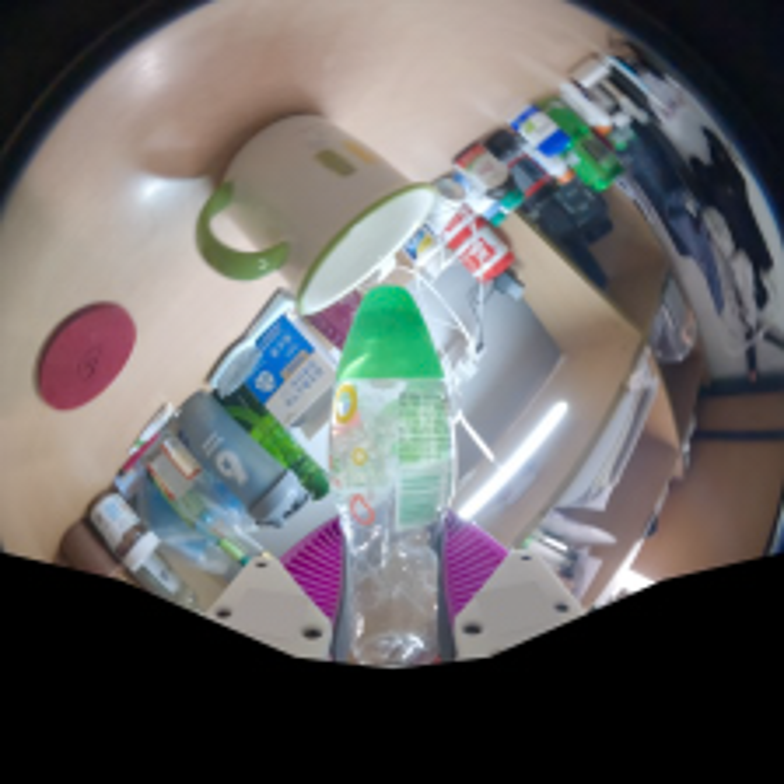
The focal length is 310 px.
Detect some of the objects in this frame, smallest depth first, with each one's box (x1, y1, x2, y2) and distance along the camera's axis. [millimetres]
- white mug with green handle: [196, 116, 434, 315]; 105 mm
- clear plastic bag: [147, 434, 262, 564]; 353 mm
- gray bottle: [178, 392, 308, 525]; 365 mm
- clear plastic bag: [136, 476, 242, 581]; 376 mm
- blue and white box: [245, 315, 332, 427]; 424 mm
- green bottle: [217, 385, 329, 500]; 461 mm
- red and white container: [441, 206, 514, 280]; 526 mm

